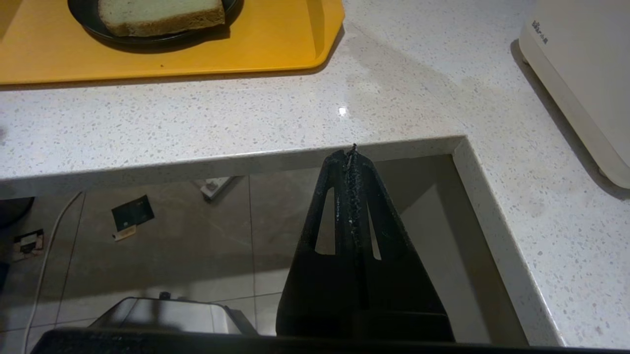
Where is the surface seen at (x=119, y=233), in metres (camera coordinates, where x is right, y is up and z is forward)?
(-0.712, -0.203, 1.147)

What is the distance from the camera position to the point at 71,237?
113.1cm

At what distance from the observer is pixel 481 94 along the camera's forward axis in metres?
0.364

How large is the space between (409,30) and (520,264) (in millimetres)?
310

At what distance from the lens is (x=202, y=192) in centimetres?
124.0

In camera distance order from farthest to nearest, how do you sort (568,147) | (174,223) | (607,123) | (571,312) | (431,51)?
(174,223)
(431,51)
(568,147)
(607,123)
(571,312)

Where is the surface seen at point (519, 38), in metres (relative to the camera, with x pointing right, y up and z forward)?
(0.275, 0.188, 0.420)

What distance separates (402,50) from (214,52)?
23.0 centimetres

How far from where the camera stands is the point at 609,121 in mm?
288

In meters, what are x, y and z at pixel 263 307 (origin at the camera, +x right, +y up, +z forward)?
(-0.170, -0.430, 1.046)

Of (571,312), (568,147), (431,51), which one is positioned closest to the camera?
(571,312)

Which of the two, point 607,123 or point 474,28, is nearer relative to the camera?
point 607,123

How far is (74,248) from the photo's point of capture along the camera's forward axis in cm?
111.4

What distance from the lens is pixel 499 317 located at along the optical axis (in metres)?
0.344

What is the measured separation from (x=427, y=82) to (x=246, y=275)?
3.045 ft

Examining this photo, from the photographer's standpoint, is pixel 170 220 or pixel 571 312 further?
pixel 170 220

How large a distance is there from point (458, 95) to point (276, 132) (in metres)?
0.215

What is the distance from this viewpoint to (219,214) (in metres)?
1.201

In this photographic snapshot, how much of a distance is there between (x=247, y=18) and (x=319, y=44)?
107 mm

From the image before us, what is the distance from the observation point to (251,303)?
1050 millimetres

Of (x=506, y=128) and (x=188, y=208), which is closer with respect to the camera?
(x=506, y=128)

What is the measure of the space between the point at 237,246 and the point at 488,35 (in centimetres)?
99.1

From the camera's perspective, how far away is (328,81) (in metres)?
0.359
